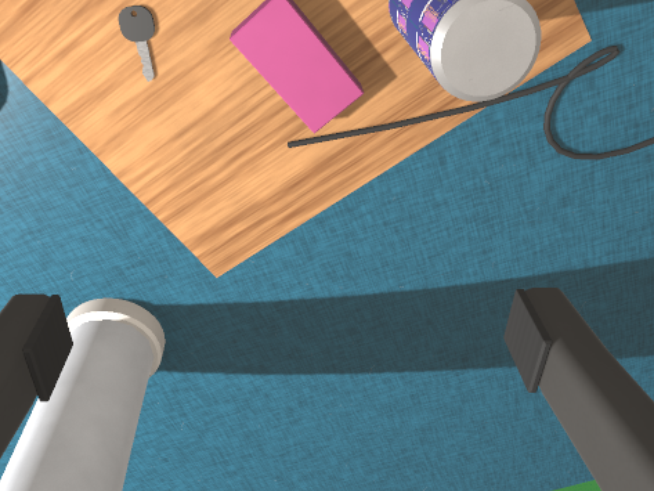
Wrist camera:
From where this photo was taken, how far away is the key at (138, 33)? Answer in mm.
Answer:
383 millimeters
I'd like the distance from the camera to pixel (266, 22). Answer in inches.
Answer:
14.4 inches
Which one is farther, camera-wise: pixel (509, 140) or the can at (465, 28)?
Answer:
pixel (509, 140)
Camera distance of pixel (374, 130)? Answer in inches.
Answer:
17.0 inches
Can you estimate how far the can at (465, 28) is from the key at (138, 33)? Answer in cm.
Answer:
22.5 centimeters
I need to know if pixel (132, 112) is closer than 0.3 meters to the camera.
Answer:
no
